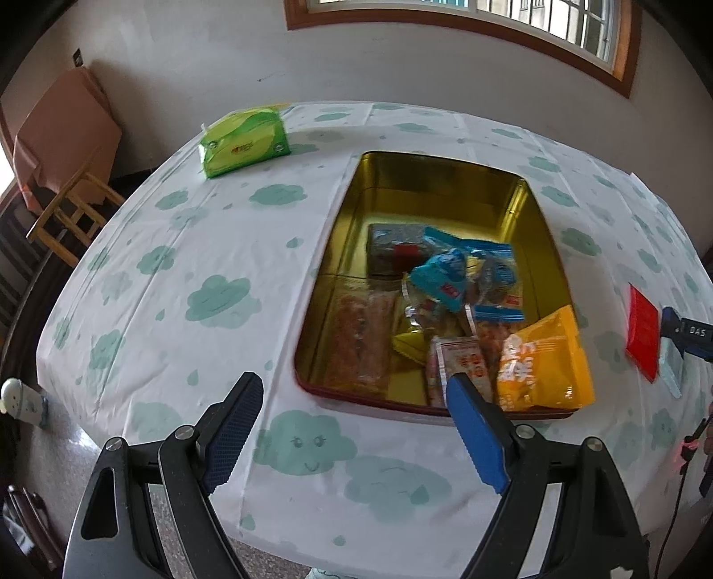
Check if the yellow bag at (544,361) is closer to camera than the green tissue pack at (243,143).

yes

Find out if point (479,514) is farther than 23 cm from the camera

no

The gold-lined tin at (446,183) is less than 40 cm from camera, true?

yes

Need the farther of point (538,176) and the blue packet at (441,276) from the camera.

point (538,176)

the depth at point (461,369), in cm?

about 15.4 cm

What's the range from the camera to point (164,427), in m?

about 0.163 m

